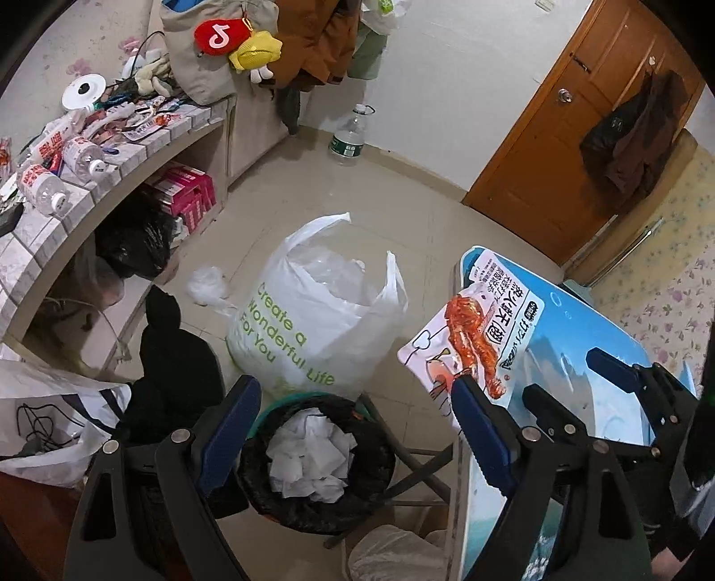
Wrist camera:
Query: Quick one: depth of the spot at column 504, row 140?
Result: 41.5 inches
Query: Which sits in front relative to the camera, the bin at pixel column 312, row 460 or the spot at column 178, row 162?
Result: the bin at pixel column 312, row 460
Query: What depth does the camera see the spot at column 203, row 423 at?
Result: 2.8 inches
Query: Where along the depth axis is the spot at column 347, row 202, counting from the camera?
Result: 43.1 inches
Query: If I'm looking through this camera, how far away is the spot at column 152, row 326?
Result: 21.1 inches
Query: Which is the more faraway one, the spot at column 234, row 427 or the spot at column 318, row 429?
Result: the spot at column 318, row 429
